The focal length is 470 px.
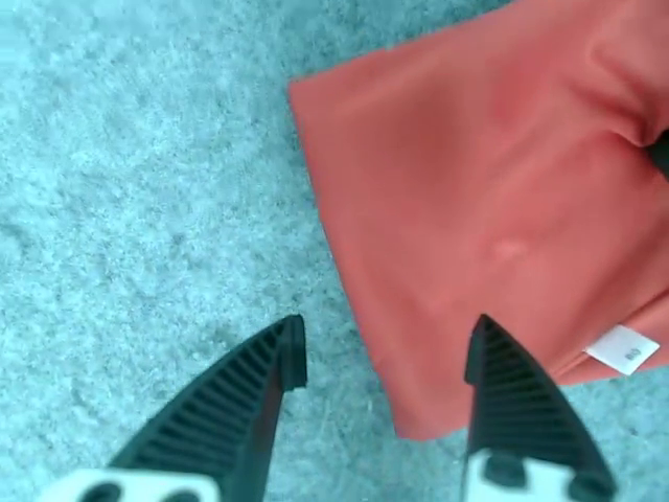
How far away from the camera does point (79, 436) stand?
213 millimetres

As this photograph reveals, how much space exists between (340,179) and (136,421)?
0.141 meters

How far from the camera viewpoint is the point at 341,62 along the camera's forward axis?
0.179m

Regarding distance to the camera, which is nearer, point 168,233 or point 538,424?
point 538,424

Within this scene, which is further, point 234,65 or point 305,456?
point 305,456

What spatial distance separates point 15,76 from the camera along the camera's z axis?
17.9 cm

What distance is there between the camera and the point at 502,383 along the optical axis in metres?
0.100

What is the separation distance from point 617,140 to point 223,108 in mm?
150

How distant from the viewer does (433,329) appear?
192 mm

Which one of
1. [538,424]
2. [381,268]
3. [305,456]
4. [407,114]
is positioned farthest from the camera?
[305,456]

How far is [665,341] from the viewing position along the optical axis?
194 millimetres

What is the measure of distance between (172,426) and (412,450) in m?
0.155

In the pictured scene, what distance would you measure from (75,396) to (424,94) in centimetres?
19.2

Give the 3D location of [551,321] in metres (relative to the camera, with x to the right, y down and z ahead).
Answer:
(0.088, 0.028, 0.191)

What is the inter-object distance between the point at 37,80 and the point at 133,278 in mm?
83

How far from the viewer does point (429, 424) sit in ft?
0.671

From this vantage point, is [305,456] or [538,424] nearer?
[538,424]

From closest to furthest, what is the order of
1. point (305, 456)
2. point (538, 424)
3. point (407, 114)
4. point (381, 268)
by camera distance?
point (538, 424) → point (407, 114) → point (381, 268) → point (305, 456)

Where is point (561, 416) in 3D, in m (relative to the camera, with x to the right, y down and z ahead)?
(0.043, 0.031, 0.088)

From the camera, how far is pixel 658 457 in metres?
0.219

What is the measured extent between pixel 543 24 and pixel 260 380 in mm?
152

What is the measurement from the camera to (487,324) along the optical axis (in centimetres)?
12.1

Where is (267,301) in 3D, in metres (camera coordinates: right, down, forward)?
(-0.028, 0.021, 0.199)
